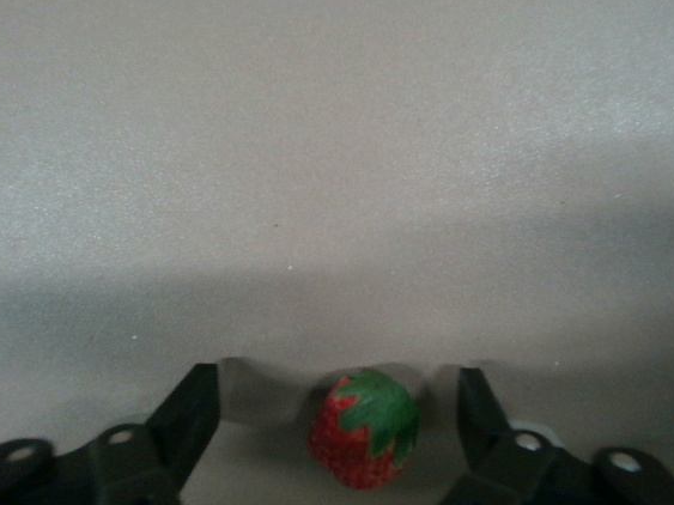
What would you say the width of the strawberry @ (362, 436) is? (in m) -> 0.028 m
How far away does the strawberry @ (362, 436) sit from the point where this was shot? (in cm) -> 12.9 cm
